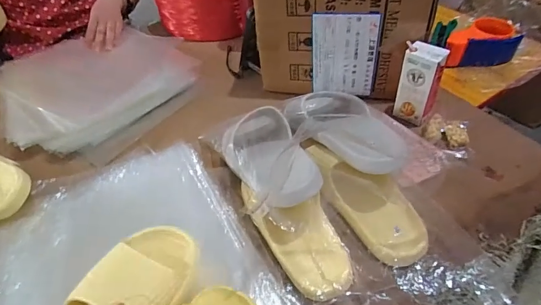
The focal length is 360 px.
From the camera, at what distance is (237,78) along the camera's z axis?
76.6 cm

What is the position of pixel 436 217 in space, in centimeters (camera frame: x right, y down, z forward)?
(22.0, 8.6, 48.1)

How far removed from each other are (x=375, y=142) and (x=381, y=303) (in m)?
0.208

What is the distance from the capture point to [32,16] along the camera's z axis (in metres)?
0.942

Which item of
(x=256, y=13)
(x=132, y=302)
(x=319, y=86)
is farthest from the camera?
(x=319, y=86)

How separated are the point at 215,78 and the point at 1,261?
477 mm

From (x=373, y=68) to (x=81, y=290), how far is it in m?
0.534

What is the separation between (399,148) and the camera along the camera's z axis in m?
0.486

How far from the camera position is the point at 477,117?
24.81 inches

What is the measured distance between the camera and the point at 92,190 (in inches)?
22.15

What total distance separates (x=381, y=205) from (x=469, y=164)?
0.163 meters

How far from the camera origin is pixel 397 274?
454mm

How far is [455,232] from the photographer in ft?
1.503

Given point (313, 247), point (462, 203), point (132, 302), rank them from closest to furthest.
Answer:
point (132, 302) → point (313, 247) → point (462, 203)

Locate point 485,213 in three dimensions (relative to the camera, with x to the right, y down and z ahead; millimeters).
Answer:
(298, 84, 506)

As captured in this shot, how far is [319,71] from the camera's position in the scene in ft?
2.145

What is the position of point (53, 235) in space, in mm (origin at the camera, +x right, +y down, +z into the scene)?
(-304, 116, 511)

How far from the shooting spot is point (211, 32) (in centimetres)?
89.9

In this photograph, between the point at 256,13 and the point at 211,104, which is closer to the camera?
the point at 256,13

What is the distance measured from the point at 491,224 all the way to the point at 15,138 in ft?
2.526

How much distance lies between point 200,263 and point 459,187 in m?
0.386

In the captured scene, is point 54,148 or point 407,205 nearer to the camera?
point 407,205

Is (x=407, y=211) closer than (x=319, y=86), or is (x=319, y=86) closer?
(x=407, y=211)
